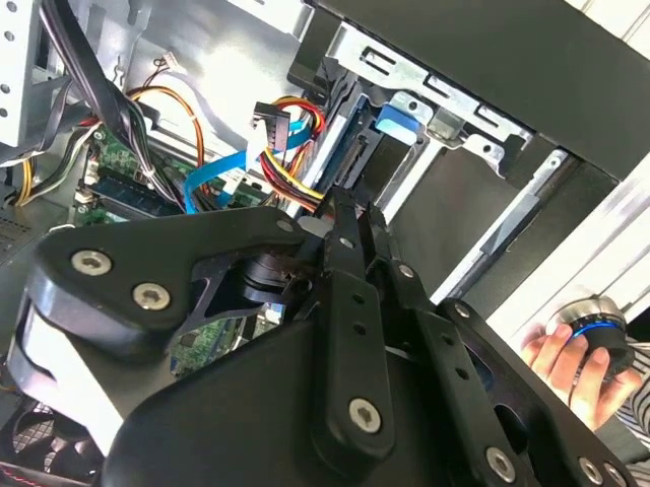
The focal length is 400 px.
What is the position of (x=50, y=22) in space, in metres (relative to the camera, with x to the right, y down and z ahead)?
(-0.113, -0.091, 0.165)

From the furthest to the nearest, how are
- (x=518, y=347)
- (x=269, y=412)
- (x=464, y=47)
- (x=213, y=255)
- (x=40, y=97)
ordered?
(x=518, y=347), (x=40, y=97), (x=464, y=47), (x=213, y=255), (x=269, y=412)

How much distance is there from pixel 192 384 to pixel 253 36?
11.05 inches

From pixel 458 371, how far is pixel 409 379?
0.41 inches

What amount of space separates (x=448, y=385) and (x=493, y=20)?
0.113 meters

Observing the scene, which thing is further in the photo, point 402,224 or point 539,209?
point 402,224

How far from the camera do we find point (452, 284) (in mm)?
187

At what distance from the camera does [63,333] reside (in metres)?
0.064

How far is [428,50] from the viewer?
131mm

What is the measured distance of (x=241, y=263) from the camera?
4.19 inches

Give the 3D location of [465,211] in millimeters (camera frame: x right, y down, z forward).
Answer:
(82, -17, 232)

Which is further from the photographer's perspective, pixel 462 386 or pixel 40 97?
pixel 40 97

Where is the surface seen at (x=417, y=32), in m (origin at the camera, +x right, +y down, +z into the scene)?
(0.030, -0.067, 0.128)

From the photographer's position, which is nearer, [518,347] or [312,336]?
[312,336]

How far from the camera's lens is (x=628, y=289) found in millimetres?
396

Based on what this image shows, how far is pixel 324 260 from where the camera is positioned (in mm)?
108

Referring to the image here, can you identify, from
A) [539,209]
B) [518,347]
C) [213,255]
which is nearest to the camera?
[213,255]

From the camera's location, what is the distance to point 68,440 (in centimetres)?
33.0

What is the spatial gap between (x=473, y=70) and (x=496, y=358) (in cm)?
9.3

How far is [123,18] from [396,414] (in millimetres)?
256

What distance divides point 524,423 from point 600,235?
1.135ft

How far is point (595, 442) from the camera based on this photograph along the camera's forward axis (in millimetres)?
87

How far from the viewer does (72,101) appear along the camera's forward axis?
26.3 centimetres
